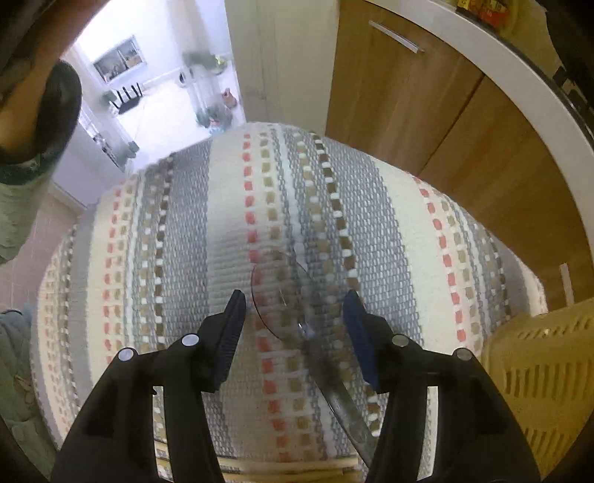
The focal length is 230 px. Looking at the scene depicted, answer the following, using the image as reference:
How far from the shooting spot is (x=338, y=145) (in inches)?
6.65

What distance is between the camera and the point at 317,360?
116mm

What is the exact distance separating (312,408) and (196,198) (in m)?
0.160

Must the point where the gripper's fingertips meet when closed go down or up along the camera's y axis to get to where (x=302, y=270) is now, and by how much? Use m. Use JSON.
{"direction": "up", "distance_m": 0.020}

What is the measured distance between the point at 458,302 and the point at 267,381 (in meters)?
0.131

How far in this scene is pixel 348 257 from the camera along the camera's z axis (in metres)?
0.136

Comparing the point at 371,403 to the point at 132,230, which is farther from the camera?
the point at 132,230

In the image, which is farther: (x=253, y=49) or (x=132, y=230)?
(x=253, y=49)

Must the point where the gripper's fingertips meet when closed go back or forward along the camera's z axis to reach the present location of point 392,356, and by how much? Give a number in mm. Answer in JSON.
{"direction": "back", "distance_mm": 57}

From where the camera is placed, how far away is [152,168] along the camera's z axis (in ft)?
0.560

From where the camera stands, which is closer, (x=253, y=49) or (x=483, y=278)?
(x=483, y=278)

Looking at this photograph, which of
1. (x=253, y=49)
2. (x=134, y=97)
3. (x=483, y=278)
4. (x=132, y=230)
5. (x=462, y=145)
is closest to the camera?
(x=483, y=278)

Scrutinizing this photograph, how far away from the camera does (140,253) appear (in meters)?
0.142

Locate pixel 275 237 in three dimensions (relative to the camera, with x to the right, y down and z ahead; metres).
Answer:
(-0.012, -0.003, 0.142)

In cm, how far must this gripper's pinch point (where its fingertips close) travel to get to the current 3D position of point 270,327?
2.0

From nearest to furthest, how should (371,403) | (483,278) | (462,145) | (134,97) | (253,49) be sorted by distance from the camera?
(371,403) < (483,278) < (462,145) < (253,49) < (134,97)

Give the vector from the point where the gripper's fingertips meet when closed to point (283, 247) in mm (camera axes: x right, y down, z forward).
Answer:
(-8, -33, 10)

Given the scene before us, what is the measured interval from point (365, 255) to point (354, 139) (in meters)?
0.530

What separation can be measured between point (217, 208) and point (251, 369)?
4.22 inches

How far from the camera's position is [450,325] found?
4.59 inches

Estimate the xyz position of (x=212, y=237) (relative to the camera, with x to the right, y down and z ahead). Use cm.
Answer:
(-5.5, -0.3, 14.4)

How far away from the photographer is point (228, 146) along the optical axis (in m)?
0.171

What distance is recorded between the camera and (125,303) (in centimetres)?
12.9

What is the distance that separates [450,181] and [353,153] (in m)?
0.236

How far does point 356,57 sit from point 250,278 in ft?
1.721

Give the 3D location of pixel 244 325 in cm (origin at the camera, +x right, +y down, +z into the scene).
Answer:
(-2.9, 4.8, 12.4)

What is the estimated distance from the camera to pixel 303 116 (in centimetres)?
65.1
